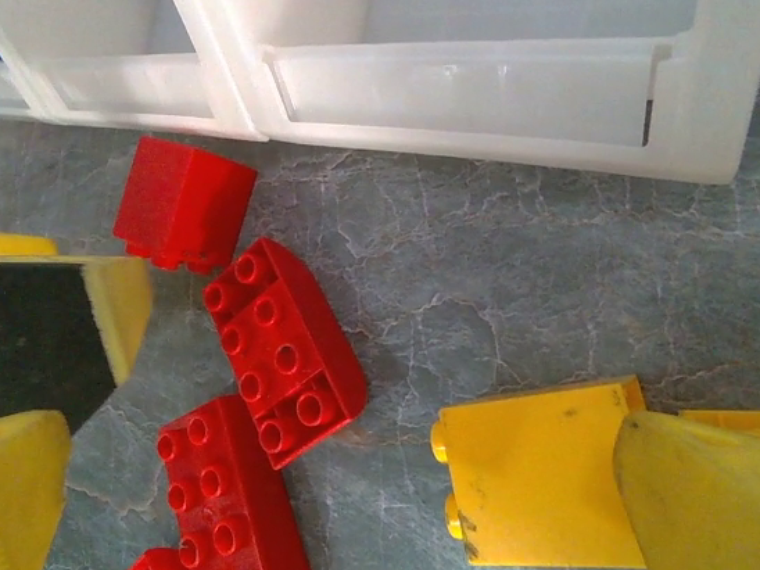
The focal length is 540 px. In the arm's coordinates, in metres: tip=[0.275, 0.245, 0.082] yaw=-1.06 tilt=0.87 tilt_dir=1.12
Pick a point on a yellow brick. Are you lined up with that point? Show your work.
Yellow brick: at (537, 468)
Where the gripper would land if lowered vertically: (431, 419)
Error right in the picture ≈ 0.022 m
Error up in the picture ≈ -0.009 m
Picture right, in the arm's axes = (cos(yaw), sin(yaw)) = (cos(-1.06), sin(-1.06)) = (0.489, -0.872)
Picture up, in the arm's axes = (-sin(yaw), cos(yaw)) = (0.872, 0.489)
Move = error right × picture right + error up × picture up = 0.022 × (0.489, -0.872) + (-0.009) × (0.872, 0.489) = (0.003, -0.024) m
New position = tip + move = (0.275, 0.245) + (0.003, -0.024) = (0.278, 0.221) m
Length of the move = √(0.003² + (-0.024)²) = 0.024 m
Lined up (within 0.02 m)? 0.024 ≥ 0.02, so no
